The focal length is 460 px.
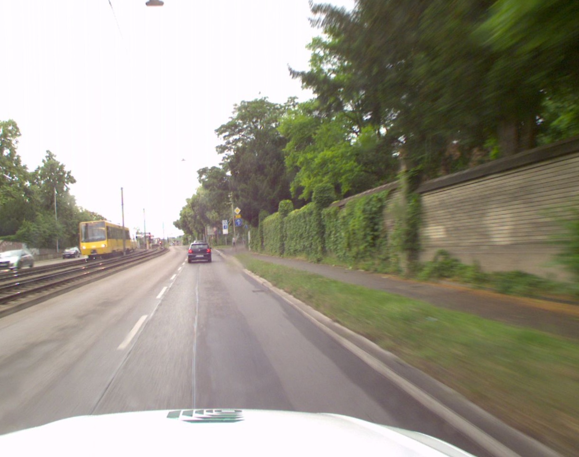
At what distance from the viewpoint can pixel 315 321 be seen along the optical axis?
848 cm

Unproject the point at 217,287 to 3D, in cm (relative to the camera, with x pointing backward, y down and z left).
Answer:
(-1480, 191, 245)

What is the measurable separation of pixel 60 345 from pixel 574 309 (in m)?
7.86

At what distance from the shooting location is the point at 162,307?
10.6 metres

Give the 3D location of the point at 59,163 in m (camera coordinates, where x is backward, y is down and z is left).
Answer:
(-69.57, -10.60, 37.78)

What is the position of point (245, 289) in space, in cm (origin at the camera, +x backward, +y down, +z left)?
(-1424, 186, 146)

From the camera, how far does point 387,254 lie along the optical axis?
15.6 meters

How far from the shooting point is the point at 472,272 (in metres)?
11.1

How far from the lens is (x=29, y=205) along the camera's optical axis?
5560cm

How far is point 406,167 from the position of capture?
14139 mm

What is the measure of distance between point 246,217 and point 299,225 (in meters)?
14.2

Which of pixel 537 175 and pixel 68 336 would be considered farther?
pixel 537 175

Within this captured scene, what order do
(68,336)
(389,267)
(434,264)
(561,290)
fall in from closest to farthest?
(68,336) < (561,290) < (434,264) < (389,267)

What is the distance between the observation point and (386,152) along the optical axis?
28.2 metres

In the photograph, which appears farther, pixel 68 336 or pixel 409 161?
pixel 409 161

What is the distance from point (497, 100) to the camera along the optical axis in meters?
8.38

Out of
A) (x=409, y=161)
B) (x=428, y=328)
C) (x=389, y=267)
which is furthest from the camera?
(x=389, y=267)

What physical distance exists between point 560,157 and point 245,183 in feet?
108

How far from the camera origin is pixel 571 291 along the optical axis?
28.7ft

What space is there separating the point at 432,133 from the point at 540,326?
187 inches

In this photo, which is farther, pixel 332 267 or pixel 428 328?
pixel 332 267

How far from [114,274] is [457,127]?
16949 mm

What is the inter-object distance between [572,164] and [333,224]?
39.3 feet
